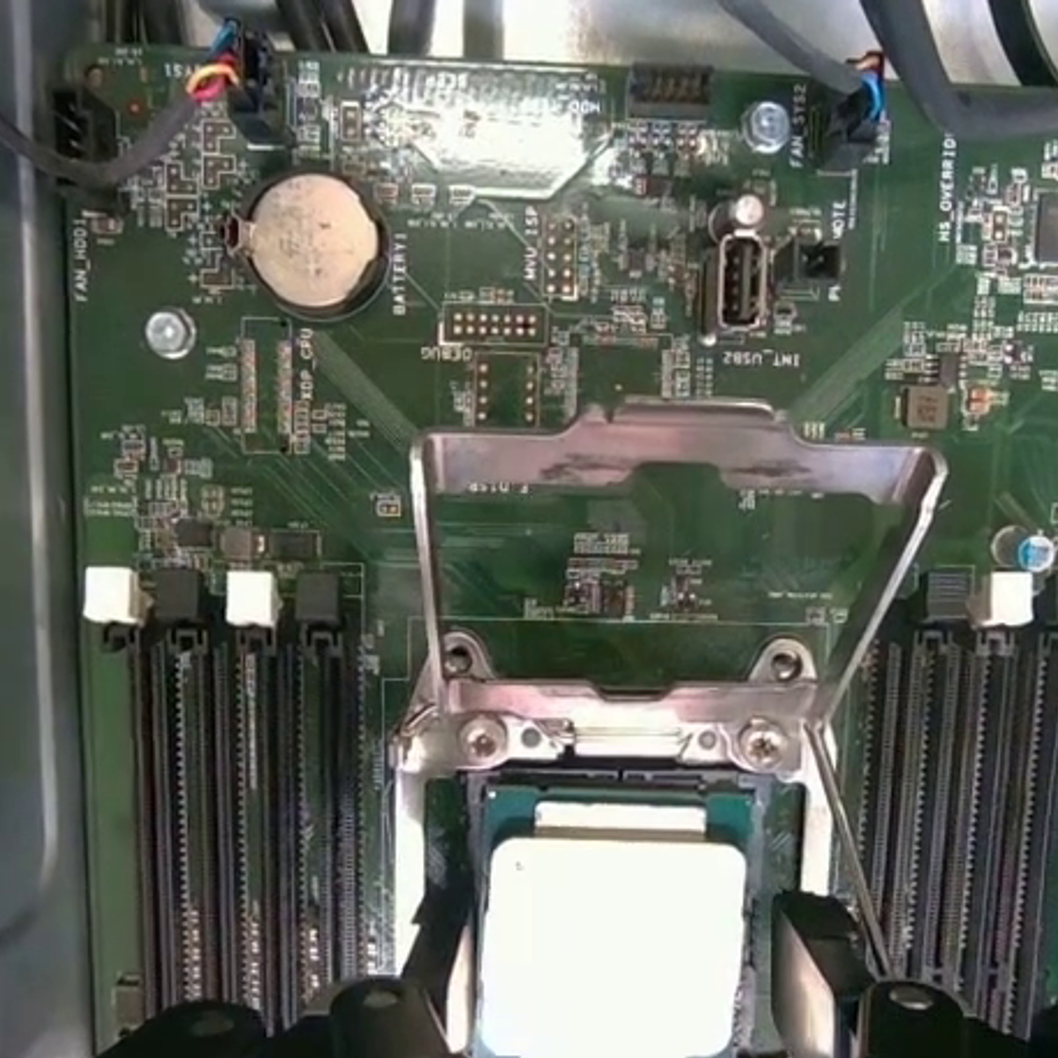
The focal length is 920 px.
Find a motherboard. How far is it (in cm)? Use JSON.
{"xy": [593, 348], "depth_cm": 15.1}
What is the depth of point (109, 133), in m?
0.141
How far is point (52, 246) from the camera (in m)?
0.142
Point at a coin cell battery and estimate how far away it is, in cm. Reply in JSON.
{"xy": [311, 244], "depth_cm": 14.1}
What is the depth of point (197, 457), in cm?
14.9
